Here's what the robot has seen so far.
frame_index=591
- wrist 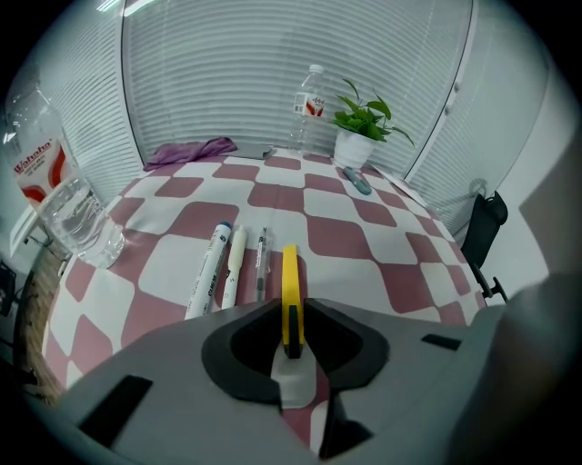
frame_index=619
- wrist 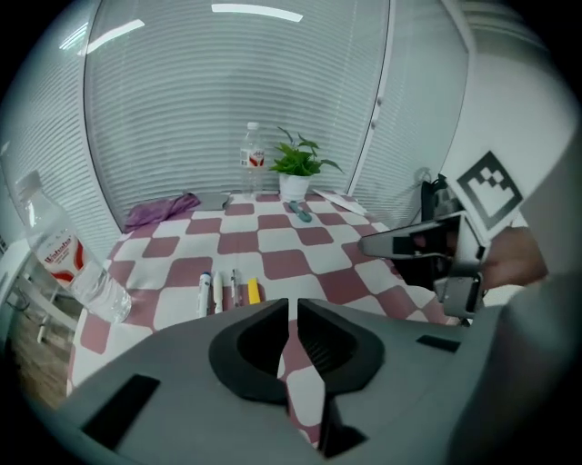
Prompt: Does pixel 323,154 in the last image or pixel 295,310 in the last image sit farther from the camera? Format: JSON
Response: {"value": "pixel 323,154 in the last image"}

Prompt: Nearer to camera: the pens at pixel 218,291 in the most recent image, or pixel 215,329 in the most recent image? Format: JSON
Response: {"value": "pixel 215,329 in the most recent image"}

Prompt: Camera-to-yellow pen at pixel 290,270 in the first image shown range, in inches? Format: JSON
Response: {"value_in": 5.0}

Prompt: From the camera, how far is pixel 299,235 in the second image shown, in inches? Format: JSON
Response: {"value_in": 12.7}

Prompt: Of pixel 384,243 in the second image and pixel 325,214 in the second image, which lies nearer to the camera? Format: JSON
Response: {"value": "pixel 384,243 in the second image"}

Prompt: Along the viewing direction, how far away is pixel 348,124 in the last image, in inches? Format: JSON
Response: {"value_in": 17.6}

